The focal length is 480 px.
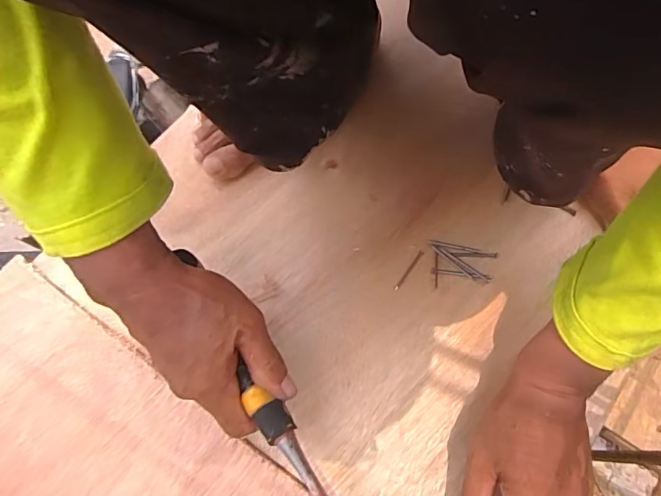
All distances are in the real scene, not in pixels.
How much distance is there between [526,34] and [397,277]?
24.4cm

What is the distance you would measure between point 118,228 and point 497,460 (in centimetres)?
26.4

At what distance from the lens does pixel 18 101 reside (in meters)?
0.262

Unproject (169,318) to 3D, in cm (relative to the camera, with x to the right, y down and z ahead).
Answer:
(-9.5, 4.3, 31.3)

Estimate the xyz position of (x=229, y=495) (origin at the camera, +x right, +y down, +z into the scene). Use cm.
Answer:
(-7.3, 18.6, 37.2)

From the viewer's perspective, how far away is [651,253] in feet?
0.716

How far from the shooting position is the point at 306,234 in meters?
0.454

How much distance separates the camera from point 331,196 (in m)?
0.464

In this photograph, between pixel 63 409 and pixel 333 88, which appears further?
pixel 63 409

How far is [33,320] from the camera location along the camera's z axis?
0.459 m

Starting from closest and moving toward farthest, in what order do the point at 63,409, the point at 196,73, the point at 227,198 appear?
the point at 196,73
the point at 63,409
the point at 227,198

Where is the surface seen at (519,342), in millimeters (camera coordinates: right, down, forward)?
(159, 79, 381)

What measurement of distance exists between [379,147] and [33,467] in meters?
0.389

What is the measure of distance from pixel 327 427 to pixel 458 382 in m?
0.111

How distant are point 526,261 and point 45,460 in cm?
42.1

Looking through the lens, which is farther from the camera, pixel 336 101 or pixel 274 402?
pixel 336 101

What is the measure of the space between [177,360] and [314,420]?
0.127 metres

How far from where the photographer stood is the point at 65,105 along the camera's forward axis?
0.271m

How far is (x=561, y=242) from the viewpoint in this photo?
408mm

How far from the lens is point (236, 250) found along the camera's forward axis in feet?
1.510

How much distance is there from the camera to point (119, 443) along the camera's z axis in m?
0.403

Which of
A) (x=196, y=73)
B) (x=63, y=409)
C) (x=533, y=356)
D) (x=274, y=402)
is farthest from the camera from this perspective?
(x=63, y=409)

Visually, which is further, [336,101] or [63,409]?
[63,409]
